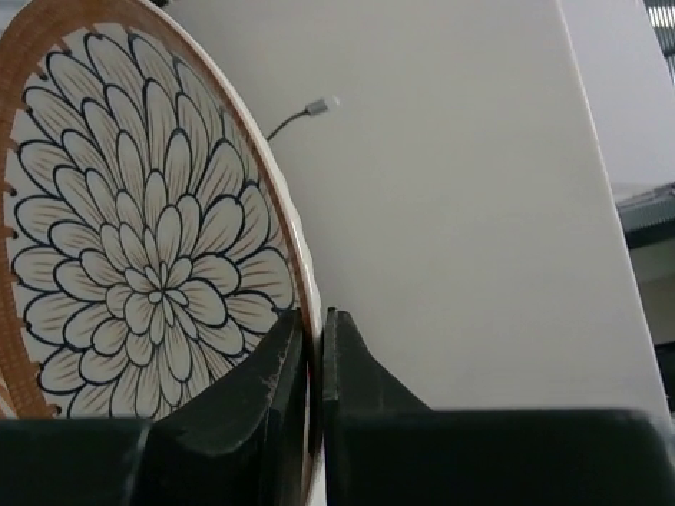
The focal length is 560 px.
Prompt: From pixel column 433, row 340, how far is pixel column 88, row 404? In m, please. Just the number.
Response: 0.882

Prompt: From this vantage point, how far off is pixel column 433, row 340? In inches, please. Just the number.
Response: 41.1

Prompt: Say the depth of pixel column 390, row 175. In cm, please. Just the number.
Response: 94.1

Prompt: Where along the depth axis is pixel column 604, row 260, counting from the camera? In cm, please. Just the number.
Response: 91.5

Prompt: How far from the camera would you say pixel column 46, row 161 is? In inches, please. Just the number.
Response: 8.4

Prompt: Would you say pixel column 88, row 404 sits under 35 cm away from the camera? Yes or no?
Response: yes

